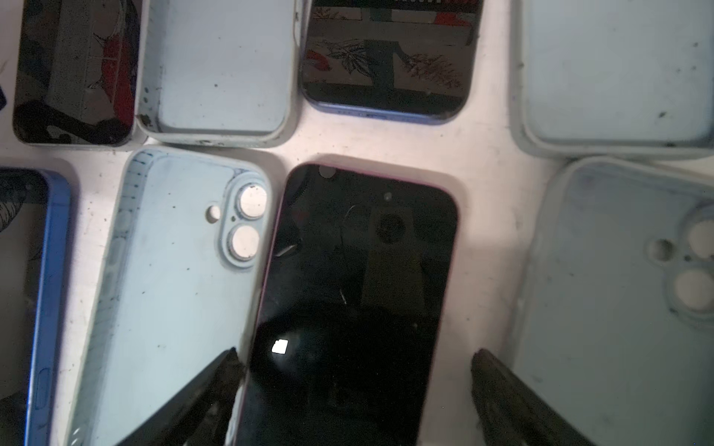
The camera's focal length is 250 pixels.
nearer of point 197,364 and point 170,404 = point 170,404
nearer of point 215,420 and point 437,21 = point 215,420
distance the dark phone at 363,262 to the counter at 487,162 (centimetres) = 6.5
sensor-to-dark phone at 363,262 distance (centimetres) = 10.0
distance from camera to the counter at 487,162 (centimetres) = 10.5
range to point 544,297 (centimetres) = 9.8
